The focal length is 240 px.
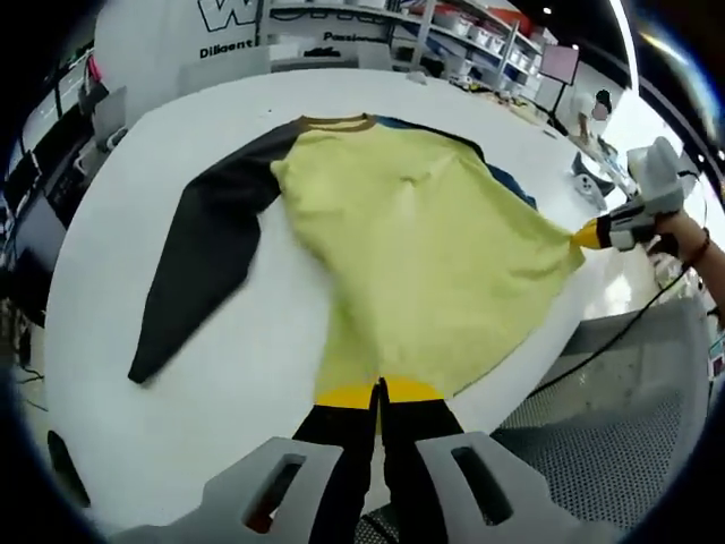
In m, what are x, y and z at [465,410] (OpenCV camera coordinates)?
(0.070, 0.100, 0.142)

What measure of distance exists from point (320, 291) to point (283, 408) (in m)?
0.091

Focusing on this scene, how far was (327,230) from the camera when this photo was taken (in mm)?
212

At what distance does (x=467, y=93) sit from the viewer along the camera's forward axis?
33.71 inches

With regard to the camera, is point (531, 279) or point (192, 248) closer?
point (192, 248)

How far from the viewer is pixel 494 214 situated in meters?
0.263

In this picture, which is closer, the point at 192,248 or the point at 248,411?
the point at 248,411

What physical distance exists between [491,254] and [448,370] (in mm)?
130

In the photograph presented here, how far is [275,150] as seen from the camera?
272 mm

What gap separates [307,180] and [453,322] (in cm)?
20.4

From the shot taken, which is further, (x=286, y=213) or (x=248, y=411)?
(x=286, y=213)

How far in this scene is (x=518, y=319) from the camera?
0.616 ft

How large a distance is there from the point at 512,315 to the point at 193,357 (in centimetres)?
26.9

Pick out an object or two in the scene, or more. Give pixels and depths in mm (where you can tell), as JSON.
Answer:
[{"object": "dark sleeve", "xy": [198, 261], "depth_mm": 175}, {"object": "round white table", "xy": [170, 385]}]

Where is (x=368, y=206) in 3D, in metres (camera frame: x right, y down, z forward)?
(0.001, -0.065, 0.235)

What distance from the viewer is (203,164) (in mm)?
260

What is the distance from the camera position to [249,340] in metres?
0.152

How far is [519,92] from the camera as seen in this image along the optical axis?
2.622 meters
